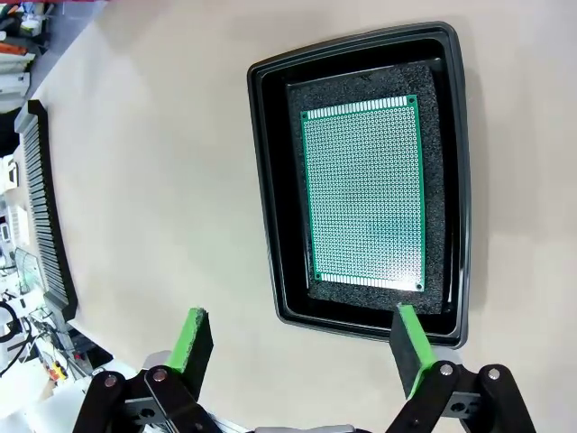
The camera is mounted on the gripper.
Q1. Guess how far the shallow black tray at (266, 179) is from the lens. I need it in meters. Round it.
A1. 0.22

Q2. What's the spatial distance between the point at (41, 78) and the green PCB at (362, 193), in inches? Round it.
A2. 167

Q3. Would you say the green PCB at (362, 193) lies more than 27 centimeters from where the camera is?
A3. No.

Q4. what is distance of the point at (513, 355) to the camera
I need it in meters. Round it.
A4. 0.17

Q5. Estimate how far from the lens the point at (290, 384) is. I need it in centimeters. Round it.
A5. 29

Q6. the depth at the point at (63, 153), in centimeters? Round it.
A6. 48

